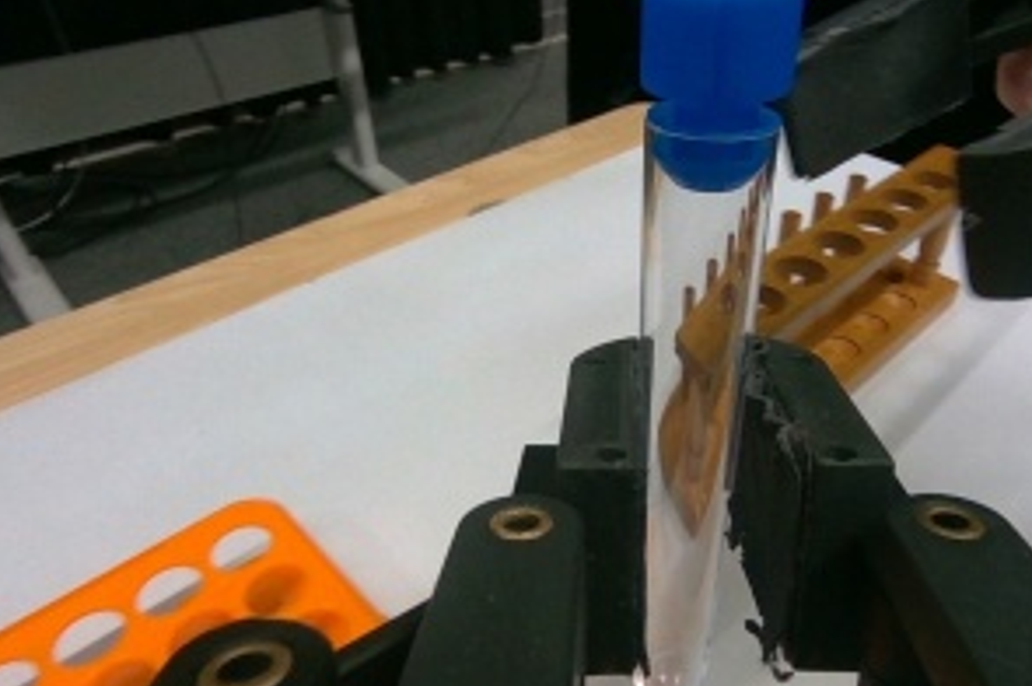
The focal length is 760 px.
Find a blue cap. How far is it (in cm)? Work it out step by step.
Position in the image: (718, 8)
Endpoints: (641, 49), (795, 49)
Apparent size = 795 - 641 = 154 px
Actual size ~ 1.3 cm
Depth = focal length * actual size / apparent size = 760 * 1.3 / 154 = 6.4 cm
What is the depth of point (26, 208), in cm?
170.4
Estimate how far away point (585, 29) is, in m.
1.495
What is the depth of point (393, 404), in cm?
36.1
